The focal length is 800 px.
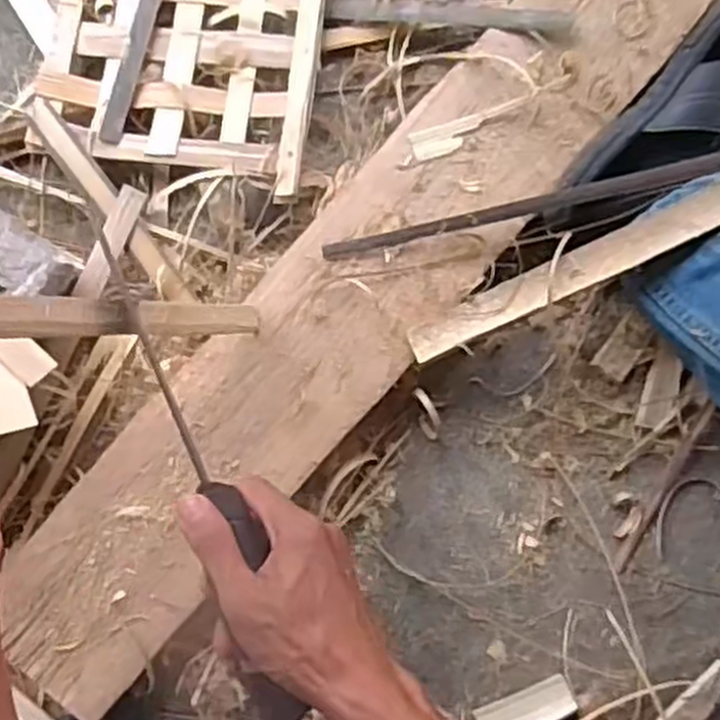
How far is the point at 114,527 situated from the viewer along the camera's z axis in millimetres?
565

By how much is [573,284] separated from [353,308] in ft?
0.521

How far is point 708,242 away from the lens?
58.7 centimetres

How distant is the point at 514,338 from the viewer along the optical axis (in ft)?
2.180

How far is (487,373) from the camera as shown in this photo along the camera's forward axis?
2.161 ft

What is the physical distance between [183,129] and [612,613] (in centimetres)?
51.2

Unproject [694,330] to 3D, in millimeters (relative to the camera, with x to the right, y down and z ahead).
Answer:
(227, -16, 571)

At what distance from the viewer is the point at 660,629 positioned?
0.619 m

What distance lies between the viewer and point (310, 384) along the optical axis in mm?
598

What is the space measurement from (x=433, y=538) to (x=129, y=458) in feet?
0.800

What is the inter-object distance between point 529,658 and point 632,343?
262 mm

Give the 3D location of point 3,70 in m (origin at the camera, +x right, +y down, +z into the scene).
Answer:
(-0.311, -0.246, 0.692)

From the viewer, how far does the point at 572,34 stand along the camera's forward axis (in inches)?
25.84

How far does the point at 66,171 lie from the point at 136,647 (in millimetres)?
383

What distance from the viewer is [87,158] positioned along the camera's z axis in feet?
2.120

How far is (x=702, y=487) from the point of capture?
64.5 cm

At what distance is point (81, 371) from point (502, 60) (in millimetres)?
410

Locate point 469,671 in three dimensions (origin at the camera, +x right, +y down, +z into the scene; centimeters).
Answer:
(8.2, 24.3, 60.6)
